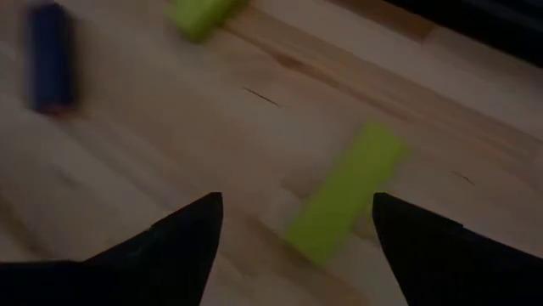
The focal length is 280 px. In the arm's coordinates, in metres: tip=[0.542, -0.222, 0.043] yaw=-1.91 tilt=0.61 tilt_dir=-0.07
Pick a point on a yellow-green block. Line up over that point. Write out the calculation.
Yellow-green block: pixel (321, 228)
Where the gripper would land: (306, 204)
Offset right in the picture ≈ 0.007 m
Offset up in the picture ≈ -0.011 m
Picture right, in the arm's axes = (cos(yaw), sin(yaw)) = (cos(-1.91), sin(-1.91)) = (-0.333, -0.943)
Picture up, in the arm's axes = (-sin(yaw), cos(yaw)) = (0.943, -0.333)
Move = offset right × picture right + offset up × picture up = 0.007 × (-0.333, -0.943) + (-0.011) × (0.943, -0.333) = (-0.013, -0.003) m
New position = tip + move = (0.542, -0.222) + (-0.013, -0.003) = (0.529, -0.225) m
Distance to move = √((-0.013)² + (-0.003)²) = 0.013 m
Lined up already (within 0.02 m)? 0.013 < 0.02, so yes
